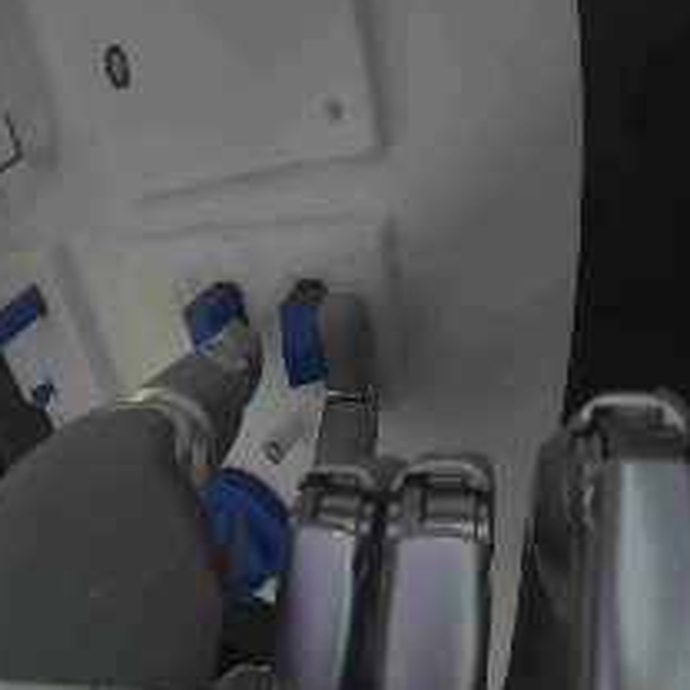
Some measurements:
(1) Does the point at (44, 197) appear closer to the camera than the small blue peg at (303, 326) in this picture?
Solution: no
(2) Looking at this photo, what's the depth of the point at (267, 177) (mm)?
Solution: ~140 mm
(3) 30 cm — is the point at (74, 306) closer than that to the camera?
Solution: yes
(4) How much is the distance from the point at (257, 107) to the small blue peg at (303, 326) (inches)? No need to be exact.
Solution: ~2 in
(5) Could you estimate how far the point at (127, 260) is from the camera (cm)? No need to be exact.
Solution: ~18 cm
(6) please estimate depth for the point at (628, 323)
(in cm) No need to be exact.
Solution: ~11 cm
